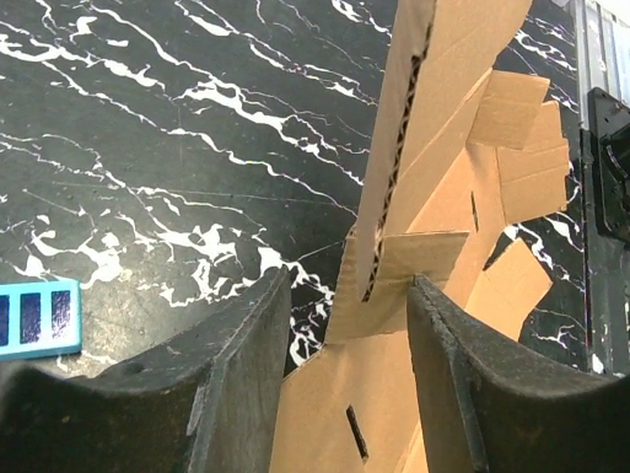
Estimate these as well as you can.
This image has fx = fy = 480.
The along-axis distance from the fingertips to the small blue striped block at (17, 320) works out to 1.1 centimetres.
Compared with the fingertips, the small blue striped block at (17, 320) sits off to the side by 13.3 centimetres left.
